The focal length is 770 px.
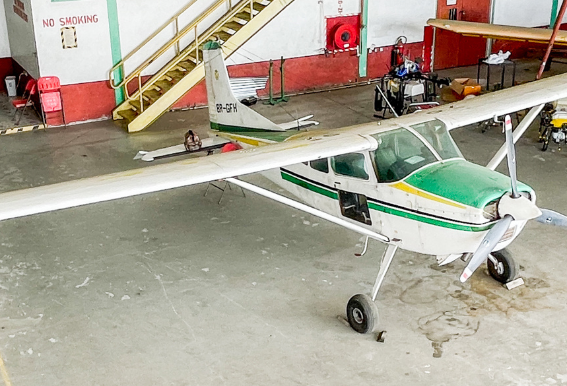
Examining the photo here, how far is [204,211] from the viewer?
43.9 ft

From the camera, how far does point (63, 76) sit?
18.0m

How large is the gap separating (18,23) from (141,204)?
25.4 feet

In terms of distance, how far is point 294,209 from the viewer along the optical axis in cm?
1349

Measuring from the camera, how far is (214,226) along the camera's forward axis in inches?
505

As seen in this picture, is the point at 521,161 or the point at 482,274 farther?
the point at 521,161

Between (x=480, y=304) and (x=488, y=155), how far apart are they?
5848 millimetres

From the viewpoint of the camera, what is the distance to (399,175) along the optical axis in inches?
376

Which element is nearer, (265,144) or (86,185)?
(86,185)

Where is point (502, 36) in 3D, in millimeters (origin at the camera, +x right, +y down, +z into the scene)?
(5438, -3879, 19134)

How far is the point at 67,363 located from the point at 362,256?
4.66 meters

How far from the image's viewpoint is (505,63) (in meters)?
18.9

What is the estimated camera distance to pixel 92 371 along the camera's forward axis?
9.18m

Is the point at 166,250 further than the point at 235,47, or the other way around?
the point at 235,47

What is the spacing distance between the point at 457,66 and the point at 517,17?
2.52m

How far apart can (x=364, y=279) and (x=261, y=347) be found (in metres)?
2.21

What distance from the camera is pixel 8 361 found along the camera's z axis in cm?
943

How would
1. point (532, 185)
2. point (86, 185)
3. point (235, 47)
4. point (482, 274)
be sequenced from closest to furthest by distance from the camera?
1. point (86, 185)
2. point (482, 274)
3. point (532, 185)
4. point (235, 47)

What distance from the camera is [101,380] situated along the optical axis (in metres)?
9.01

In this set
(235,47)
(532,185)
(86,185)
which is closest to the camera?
(86,185)

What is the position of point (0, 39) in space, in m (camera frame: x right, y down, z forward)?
(-7.38, -3.99, 20.39)

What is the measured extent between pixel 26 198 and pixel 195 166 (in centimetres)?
201

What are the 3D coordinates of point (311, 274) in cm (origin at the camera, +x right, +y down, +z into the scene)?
(41, 119, 1126)
